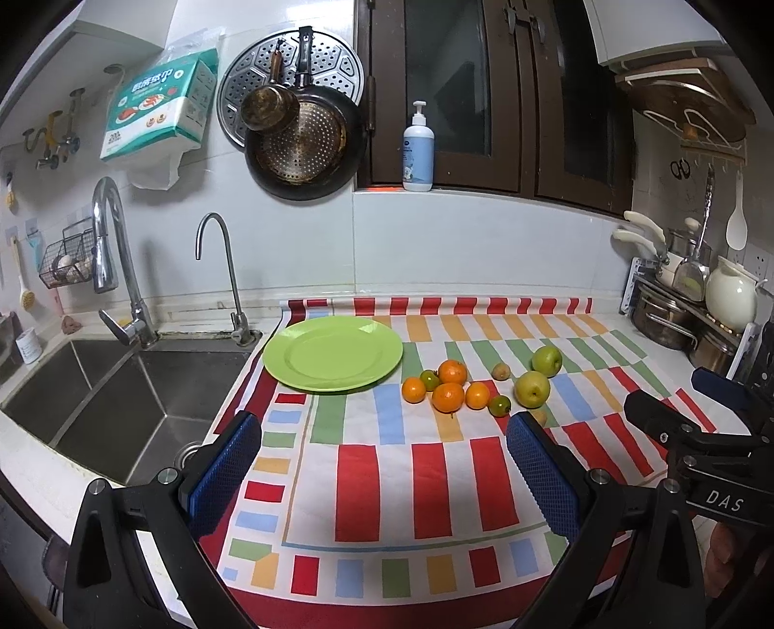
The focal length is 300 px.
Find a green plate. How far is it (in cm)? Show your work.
Pixel: (323, 354)
Edge pixels: (263, 354), (401, 354)
Size in pixels = 401 - 263 = 138 px
True size ≈ 21.7 cm
Depth = focal length × true size / size in pixels = 300 × 21.7 / 138 = 47.2 cm
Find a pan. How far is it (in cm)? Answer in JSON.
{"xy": [307, 160], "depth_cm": 44.2}
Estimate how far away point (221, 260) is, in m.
0.559
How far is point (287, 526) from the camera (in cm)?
21.7
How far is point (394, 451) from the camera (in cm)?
30.4
